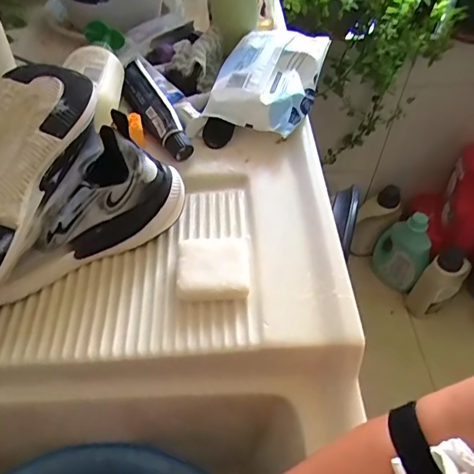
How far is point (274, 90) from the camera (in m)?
0.575
